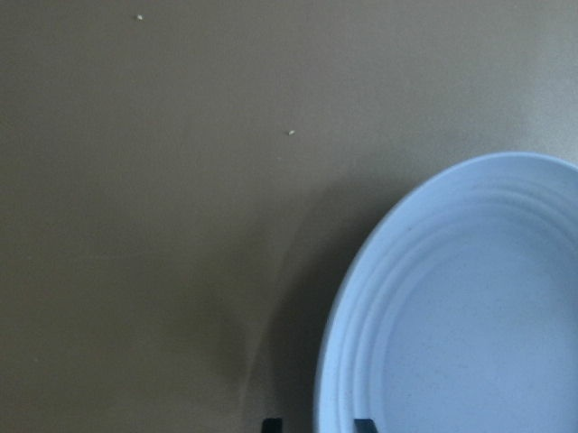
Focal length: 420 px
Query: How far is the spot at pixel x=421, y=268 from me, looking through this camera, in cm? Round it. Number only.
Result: 20
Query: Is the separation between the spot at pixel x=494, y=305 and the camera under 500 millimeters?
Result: Yes.
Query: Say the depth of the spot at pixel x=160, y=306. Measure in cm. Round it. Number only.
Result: 17
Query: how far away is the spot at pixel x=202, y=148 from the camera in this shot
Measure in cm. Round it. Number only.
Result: 18
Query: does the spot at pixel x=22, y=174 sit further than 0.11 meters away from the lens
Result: Yes.
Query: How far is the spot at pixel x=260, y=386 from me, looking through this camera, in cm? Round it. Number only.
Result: 18
